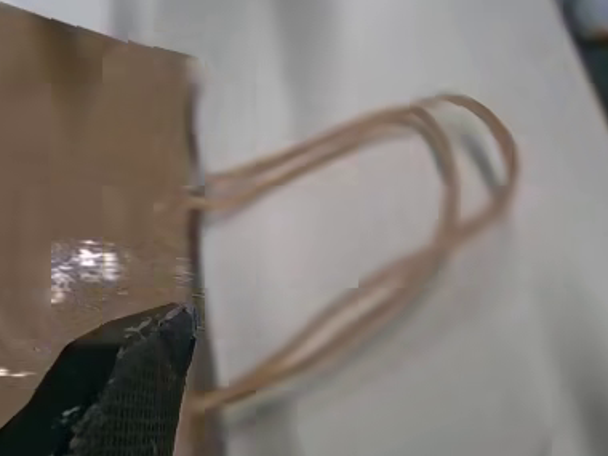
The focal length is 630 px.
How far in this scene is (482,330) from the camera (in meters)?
0.149

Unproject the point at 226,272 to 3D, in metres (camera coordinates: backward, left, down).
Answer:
(-0.178, 0.021, 0.013)

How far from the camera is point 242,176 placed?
0.645 ft

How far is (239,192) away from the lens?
0.194 m

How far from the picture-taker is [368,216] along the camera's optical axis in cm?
17.4

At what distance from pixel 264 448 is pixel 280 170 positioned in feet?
0.272

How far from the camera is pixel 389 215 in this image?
6.80 inches

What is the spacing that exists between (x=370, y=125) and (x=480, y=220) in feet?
0.158

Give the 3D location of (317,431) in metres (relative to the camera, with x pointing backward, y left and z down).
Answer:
(-0.149, -0.003, 0.049)

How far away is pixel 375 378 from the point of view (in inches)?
5.93

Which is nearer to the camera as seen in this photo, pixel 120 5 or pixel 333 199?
pixel 333 199

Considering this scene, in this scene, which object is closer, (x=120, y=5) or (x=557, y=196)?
(x=557, y=196)

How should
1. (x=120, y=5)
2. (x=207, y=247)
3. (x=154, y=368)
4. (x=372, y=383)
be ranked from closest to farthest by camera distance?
1. (x=154, y=368)
2. (x=372, y=383)
3. (x=207, y=247)
4. (x=120, y=5)

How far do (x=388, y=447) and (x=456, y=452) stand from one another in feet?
0.052

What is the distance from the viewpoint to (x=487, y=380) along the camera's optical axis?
14.3 centimetres

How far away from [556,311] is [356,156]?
0.074m

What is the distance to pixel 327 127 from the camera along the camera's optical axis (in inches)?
7.77

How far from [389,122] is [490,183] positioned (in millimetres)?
38

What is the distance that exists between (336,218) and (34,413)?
0.117 meters

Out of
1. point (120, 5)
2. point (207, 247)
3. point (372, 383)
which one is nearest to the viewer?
point (372, 383)

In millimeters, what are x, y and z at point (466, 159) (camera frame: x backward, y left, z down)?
(-175, -46, -19)

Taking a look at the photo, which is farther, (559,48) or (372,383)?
(559,48)

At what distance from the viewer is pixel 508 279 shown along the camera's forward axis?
0.153 meters
